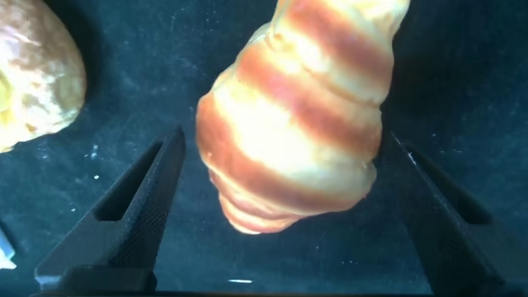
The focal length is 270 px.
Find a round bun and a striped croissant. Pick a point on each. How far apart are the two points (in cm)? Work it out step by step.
Round bun: pixel (33, 74), depth ≈ 9.9 cm
Striped croissant: pixel (297, 115), depth ≈ 8.9 cm
Difference across the image ≈ 9.9 cm
Depth difference = 9.9 - 8.9 = 1.0 cm
Straight-line distance = √(difference across the image² + depth difference²) = √(9.9² + 1.0²) = 10.0 cm
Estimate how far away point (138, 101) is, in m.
0.135
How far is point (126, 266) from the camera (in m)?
0.075
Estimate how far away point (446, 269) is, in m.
0.079
